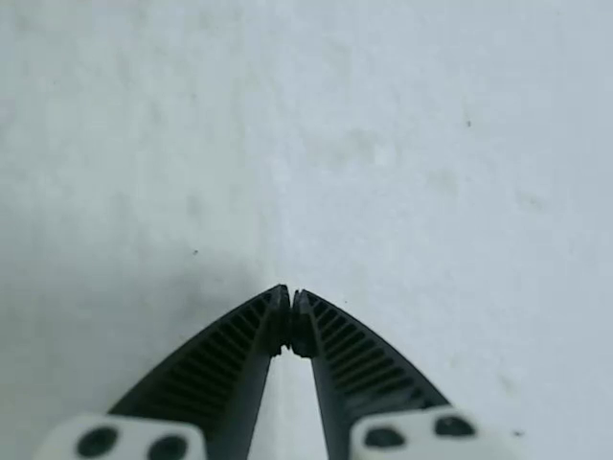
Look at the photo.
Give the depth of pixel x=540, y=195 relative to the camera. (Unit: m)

0.215 metres from the camera.

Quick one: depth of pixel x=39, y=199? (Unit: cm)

Depth: 15.0 centimetres.

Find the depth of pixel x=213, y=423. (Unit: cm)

It's roughly 8.3 centimetres from the lens.

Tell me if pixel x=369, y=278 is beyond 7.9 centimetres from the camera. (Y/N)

Y

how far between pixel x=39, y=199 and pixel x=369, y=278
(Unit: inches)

Estimated: 5.0 inches.

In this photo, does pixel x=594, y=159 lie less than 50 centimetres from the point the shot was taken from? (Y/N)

Y

